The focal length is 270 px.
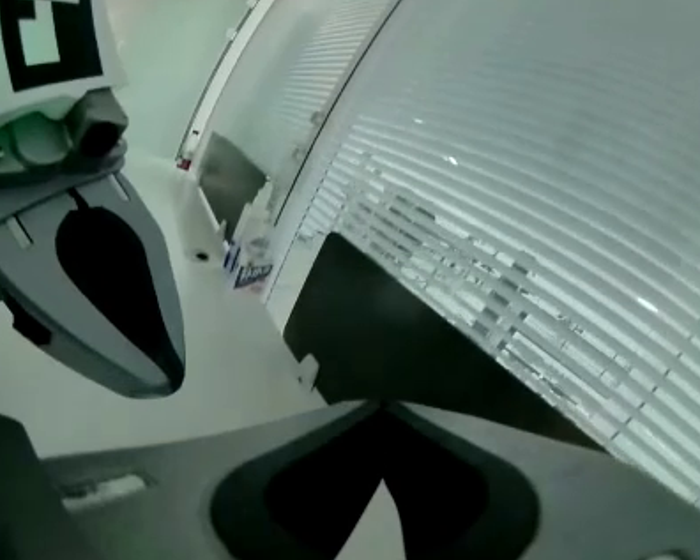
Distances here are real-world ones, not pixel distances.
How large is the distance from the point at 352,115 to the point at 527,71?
321mm

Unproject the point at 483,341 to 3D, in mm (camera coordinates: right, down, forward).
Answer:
(154, 74, 283)

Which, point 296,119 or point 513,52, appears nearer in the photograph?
point 513,52

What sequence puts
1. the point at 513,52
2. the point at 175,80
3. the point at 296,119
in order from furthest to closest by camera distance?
the point at 175,80 → the point at 296,119 → the point at 513,52

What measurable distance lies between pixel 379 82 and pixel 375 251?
0.330 meters

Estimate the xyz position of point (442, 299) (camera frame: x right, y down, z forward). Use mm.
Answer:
(117, 26, 324)

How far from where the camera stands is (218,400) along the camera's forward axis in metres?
0.345

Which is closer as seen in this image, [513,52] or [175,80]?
[513,52]

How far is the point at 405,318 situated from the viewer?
0.323 meters

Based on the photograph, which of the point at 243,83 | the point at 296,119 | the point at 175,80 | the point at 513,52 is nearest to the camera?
the point at 513,52

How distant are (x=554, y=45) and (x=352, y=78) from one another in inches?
15.29

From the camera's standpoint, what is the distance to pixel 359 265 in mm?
384

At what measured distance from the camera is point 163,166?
1.125 m

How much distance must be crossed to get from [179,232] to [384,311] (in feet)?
2.134

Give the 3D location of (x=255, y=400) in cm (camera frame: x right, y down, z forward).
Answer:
(-14.1, 17.7, 37.3)

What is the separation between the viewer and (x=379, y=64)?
1.408 feet

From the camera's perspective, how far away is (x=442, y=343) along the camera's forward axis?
0.286 meters

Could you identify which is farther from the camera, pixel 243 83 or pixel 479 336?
pixel 243 83

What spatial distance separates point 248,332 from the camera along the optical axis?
0.494 metres

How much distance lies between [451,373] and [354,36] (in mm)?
723

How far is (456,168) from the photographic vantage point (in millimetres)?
317

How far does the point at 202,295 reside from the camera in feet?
1.709

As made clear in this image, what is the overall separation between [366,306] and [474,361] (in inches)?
6.40
